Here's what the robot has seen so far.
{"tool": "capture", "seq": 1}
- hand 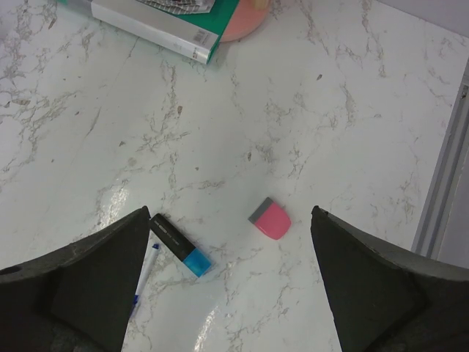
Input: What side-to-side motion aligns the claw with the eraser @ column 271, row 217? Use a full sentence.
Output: The TCP must translate sideways to align with the eraser @ column 271, row 217, by 0.056m to the right.
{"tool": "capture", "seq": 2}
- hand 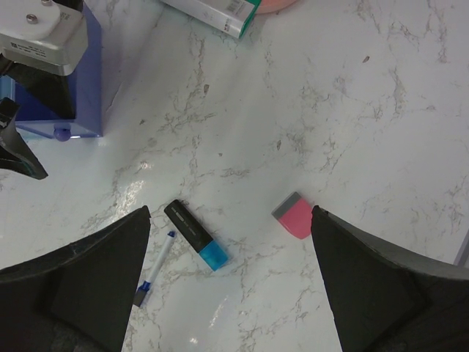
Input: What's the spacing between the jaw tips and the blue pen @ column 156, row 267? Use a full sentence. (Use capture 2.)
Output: The distance separating the blue pen @ column 156, row 267 from the fingertips is 0.269m.
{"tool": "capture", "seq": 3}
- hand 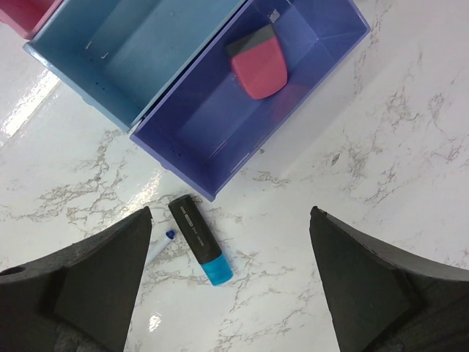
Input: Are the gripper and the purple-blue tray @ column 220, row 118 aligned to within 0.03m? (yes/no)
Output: No
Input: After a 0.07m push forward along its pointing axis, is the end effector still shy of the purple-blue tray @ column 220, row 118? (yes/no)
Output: Yes
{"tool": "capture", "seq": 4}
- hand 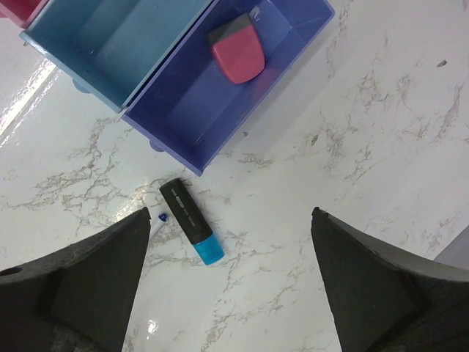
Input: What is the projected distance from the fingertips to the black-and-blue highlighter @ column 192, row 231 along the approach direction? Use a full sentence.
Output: The approach depth from the fingertips to the black-and-blue highlighter @ column 192, row 231 is about 0.075m.
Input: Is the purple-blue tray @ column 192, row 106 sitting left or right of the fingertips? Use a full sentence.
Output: Horizontally, the purple-blue tray @ column 192, row 106 is offset from the gripper to the left.
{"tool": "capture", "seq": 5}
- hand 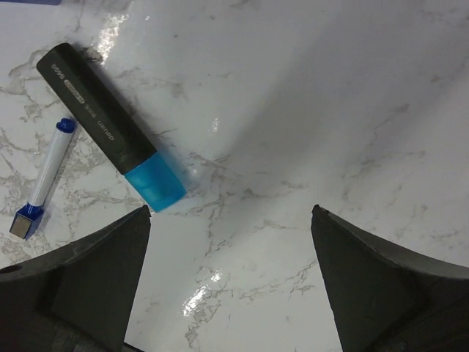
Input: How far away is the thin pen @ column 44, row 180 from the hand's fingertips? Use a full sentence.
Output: The distance separating the thin pen @ column 44, row 180 from the fingertips is 0.131m.
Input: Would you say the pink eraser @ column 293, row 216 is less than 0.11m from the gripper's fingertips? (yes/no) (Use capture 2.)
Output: No
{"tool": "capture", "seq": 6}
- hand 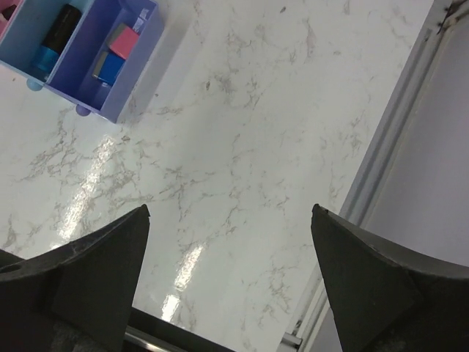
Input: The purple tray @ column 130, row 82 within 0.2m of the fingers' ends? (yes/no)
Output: No
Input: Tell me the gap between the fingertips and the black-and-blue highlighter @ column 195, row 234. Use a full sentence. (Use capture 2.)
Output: The Euclidean distance from the gripper fingertips to the black-and-blue highlighter @ column 195, row 234 is 0.232m.
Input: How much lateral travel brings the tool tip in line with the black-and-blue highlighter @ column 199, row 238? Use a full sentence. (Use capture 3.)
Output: For the fingers to line up with the black-and-blue highlighter @ column 199, row 238, the hand should shift 0.031m to the left.
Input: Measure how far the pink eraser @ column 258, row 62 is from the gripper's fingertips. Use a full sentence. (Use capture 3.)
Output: The gap between the jaw tips and the pink eraser @ column 258, row 62 is about 0.145m.
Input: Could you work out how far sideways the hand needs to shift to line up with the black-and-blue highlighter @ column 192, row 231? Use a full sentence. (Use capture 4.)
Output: In the left-right direction, the black-and-blue highlighter @ column 192, row 231 is displaced from the claw by 0.042m to the left.
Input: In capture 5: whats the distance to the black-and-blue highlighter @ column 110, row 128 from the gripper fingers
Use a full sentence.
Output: The straight-line distance between the gripper tips and the black-and-blue highlighter @ column 110, row 128 is 0.083m.
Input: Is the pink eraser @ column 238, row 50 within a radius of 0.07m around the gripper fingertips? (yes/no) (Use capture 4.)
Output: No
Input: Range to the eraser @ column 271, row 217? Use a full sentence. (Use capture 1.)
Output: Looking through the camera, the eraser @ column 271, row 217 is about 0.403m away.
